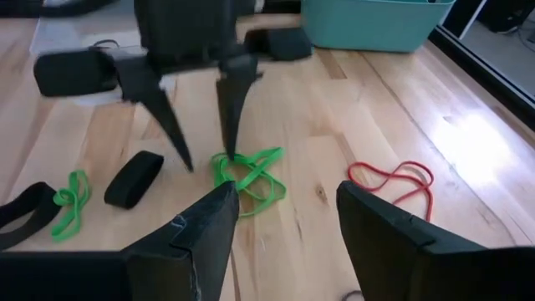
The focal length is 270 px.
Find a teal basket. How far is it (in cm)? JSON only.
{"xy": [379, 25], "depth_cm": 36.9}
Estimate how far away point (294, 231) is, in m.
0.215
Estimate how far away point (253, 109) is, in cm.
30.7
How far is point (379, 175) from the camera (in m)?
0.257
